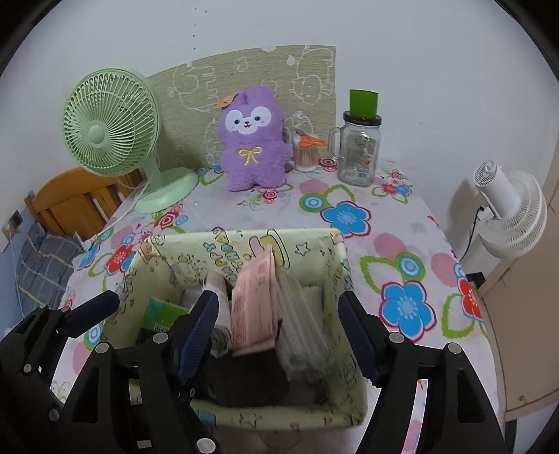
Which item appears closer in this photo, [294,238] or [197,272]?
[294,238]

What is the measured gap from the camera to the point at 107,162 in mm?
276

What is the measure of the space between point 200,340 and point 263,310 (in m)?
0.064

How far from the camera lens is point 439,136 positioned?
41.2cm

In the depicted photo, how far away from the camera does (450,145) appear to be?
0.419m

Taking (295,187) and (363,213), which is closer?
(363,213)

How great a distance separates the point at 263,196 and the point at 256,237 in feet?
0.738

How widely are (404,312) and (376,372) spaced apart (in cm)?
19.3

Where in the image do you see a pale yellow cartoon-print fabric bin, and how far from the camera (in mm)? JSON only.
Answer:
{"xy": [314, 252], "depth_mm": 194}

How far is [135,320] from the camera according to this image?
157 millimetres

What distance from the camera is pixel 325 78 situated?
362 mm

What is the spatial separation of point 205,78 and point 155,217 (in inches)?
13.04

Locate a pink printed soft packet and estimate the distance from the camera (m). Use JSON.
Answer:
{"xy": [253, 306], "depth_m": 0.147}

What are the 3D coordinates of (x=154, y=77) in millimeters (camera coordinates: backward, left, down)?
(-343, 298, -390)

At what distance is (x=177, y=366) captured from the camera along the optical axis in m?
0.062

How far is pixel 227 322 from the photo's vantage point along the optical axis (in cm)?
14.2

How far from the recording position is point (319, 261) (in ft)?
0.660

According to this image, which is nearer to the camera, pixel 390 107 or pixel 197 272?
pixel 197 272

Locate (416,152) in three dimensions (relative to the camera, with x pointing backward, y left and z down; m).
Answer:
(-0.459, -0.375, -0.234)
